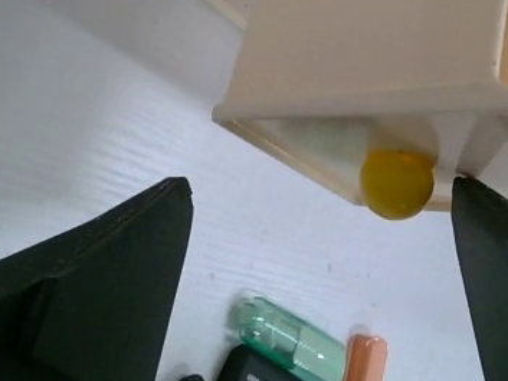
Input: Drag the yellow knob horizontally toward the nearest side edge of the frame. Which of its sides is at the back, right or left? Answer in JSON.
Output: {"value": "left"}
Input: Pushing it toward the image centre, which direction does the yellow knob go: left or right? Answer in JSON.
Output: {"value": "left"}
